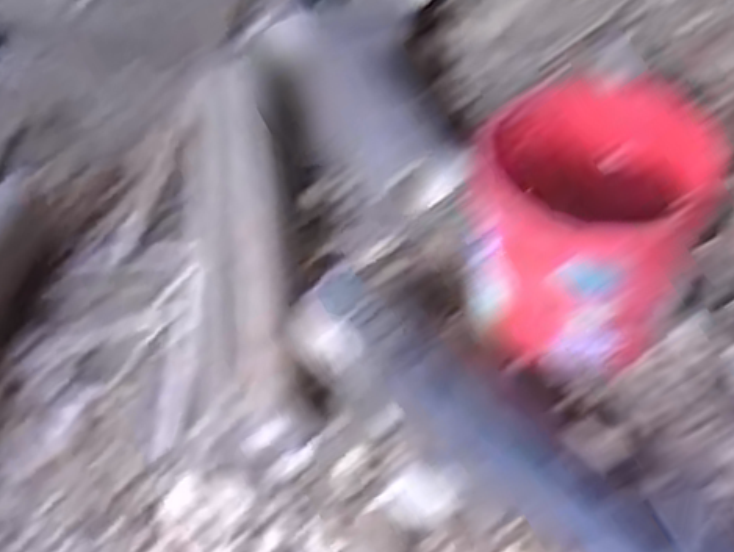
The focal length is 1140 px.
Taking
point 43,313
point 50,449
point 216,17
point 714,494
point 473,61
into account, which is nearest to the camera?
point 714,494

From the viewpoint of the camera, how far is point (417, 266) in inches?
33.00

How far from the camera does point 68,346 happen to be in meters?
0.81

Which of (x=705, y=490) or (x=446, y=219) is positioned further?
(x=446, y=219)

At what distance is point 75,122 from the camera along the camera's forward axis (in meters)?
0.99

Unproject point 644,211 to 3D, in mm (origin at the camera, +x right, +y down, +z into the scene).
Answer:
(182, -42, 764)

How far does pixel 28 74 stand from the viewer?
1021 millimetres

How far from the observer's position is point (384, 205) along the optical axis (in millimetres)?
844

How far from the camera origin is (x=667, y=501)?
2.185 feet

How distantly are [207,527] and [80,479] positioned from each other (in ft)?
0.32

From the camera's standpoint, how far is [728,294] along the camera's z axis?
0.76m

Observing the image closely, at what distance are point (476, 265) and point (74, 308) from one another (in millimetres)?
300

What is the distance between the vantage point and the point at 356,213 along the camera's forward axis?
0.85 m

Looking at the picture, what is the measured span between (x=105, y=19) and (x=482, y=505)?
2.045 ft

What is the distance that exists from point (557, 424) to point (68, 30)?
61.6 centimetres

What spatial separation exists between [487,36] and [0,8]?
0.46 metres

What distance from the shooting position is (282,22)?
95.4 centimetres

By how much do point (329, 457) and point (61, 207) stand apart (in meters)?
0.32

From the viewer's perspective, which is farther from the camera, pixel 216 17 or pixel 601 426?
pixel 216 17

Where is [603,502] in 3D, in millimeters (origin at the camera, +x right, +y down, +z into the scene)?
(133, 128, 645)

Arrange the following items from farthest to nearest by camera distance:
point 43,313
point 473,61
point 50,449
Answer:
point 473,61
point 43,313
point 50,449

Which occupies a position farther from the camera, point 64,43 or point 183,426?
point 64,43

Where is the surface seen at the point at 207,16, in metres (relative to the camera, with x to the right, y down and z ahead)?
(-0.150, -0.244, 1.067)
